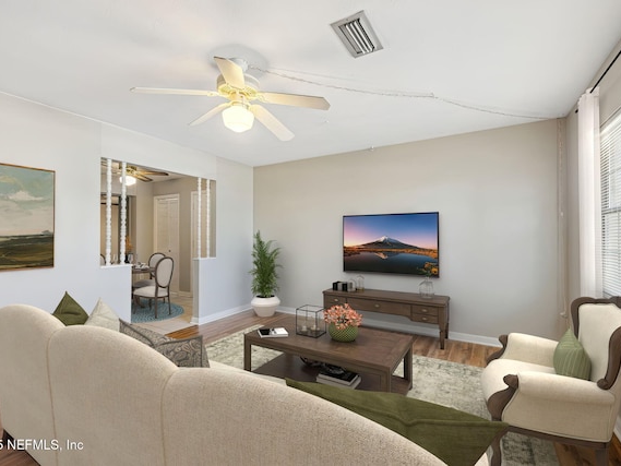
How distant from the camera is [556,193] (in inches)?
133

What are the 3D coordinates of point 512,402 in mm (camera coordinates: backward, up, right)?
(-1685, -925, 1104)

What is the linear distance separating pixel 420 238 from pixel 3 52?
169 inches

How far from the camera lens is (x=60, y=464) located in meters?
1.42

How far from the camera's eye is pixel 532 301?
11.5ft

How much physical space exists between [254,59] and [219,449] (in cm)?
229

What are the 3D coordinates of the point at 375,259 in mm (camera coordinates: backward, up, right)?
(-4417, -374, 937)

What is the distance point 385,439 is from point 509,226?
3.75 metres

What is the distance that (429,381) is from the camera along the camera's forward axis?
2741 millimetres

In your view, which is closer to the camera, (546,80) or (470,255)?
(546,80)

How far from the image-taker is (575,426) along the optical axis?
160 cm

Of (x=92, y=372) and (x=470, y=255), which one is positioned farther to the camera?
(x=470, y=255)

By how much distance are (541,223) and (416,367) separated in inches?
84.5

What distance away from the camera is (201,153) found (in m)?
4.70

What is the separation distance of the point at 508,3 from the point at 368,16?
758 mm

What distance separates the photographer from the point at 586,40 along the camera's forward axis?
2.02 m

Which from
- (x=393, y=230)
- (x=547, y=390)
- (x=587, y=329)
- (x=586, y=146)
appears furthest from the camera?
(x=393, y=230)

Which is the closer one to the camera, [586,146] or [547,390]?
[547,390]

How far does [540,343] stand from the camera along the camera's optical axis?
2.20 meters

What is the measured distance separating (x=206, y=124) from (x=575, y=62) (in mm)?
3389

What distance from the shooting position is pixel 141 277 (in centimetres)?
698

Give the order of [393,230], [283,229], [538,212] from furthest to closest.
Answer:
[283,229] > [393,230] > [538,212]

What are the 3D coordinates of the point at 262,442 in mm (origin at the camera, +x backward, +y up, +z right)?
(-729, -494, -113)
